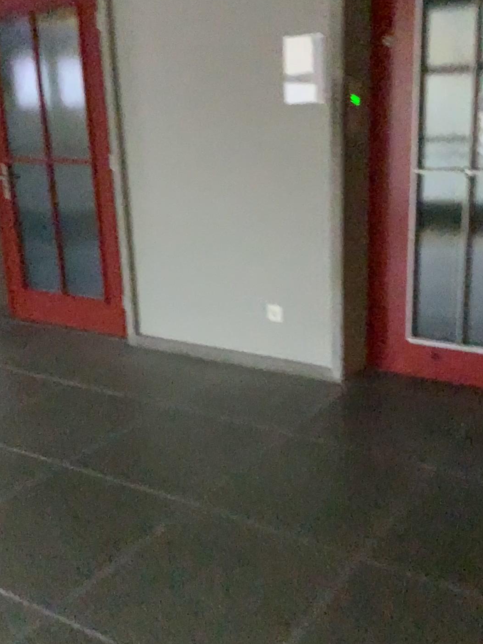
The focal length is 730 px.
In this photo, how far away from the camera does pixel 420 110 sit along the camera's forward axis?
3.50 m

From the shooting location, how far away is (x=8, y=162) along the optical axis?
5.00 meters

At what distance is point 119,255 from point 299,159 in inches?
54.5

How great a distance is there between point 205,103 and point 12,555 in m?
2.46

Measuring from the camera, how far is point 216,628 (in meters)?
2.07

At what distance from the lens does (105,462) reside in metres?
3.08

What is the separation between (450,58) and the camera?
3373 mm

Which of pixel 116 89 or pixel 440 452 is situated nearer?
pixel 440 452

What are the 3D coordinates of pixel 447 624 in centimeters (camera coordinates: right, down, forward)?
(58, 85, 204)

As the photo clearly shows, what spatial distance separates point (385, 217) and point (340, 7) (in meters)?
1.03

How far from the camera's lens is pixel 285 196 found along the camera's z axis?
3.75 metres

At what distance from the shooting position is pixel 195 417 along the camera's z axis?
3489 mm

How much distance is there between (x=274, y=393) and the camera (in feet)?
12.2

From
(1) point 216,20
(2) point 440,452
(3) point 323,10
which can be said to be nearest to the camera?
(2) point 440,452

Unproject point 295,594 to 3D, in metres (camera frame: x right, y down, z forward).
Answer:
(0.16, 0.82, 2.20)

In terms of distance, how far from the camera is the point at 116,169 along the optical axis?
170 inches

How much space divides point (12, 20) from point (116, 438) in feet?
9.41

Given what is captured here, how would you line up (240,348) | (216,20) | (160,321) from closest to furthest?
(216,20), (240,348), (160,321)

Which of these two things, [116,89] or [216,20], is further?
[116,89]

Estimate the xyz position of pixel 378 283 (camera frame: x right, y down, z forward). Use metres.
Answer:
(0.72, -0.20, 3.82)

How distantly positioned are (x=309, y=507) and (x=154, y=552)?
587 mm

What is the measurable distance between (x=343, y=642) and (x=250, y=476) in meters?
0.99
